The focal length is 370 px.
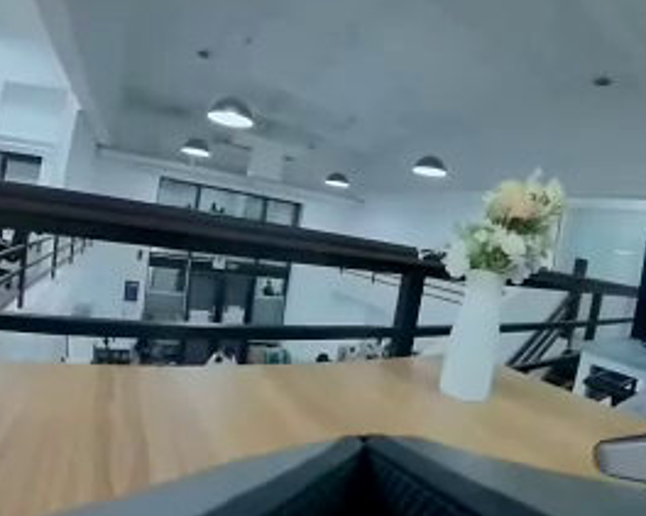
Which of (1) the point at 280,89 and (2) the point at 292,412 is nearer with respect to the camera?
(2) the point at 292,412

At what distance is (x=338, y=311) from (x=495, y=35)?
530.3 centimetres

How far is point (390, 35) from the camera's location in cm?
339.4

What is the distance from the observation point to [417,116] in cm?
495.4

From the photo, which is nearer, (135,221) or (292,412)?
(292,412)

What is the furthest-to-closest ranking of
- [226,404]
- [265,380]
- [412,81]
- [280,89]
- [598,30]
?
[280,89], [412,81], [598,30], [265,380], [226,404]

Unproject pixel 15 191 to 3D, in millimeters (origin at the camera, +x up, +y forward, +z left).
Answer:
(111, 531, 521)

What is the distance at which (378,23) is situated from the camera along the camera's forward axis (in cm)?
324.8

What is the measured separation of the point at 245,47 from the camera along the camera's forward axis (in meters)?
3.894

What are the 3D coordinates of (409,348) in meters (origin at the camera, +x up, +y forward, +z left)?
(-0.258, 1.012, -0.245)

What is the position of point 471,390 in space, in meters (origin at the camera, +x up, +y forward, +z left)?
(-0.238, 0.608, -0.262)

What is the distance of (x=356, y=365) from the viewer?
29.25 inches

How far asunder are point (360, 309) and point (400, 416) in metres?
6.575

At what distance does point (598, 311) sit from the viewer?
5.391 ft

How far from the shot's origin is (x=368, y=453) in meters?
0.100

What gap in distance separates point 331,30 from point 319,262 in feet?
11.531

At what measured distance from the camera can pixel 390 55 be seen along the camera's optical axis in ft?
12.193

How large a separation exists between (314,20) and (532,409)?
385.4 cm

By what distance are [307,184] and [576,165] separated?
4478 millimetres

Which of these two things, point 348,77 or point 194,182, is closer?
point 348,77

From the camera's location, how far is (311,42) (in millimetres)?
3701

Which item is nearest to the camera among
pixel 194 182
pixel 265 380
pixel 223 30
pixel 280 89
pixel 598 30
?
pixel 265 380

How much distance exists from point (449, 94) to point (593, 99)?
176.4 centimetres
